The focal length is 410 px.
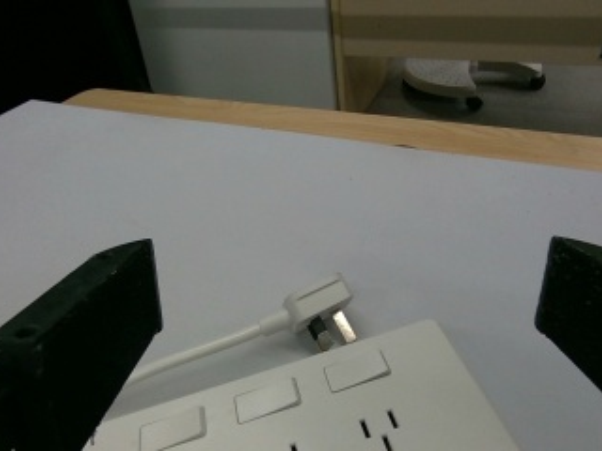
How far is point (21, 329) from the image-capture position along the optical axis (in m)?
0.06

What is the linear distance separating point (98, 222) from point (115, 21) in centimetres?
114.0

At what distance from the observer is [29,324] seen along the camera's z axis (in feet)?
0.21

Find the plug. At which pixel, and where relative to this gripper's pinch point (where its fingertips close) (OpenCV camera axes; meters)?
[316,305], offset (-0.003, 0.036, 0.106)

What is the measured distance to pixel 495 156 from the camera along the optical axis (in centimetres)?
38.8

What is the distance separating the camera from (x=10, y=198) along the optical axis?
0.40 meters

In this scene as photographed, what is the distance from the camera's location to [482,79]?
190.2cm

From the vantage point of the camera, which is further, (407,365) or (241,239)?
(241,239)

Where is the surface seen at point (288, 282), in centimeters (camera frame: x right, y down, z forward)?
(-0.8, 3.8, 27.4)

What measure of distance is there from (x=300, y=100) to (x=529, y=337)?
1.43 m

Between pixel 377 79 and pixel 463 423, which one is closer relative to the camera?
pixel 463 423

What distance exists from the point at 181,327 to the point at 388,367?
13.3 centimetres

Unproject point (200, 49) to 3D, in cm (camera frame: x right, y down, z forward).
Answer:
(-38.1, -66.9, 155.8)

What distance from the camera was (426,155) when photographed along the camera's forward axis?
37.0 cm

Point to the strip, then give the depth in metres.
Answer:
[328, 403], 0.184 metres

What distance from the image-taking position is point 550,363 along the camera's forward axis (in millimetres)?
209

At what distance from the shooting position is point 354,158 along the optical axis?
0.38m

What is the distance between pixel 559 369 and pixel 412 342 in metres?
0.08

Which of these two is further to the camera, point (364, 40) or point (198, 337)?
point (364, 40)
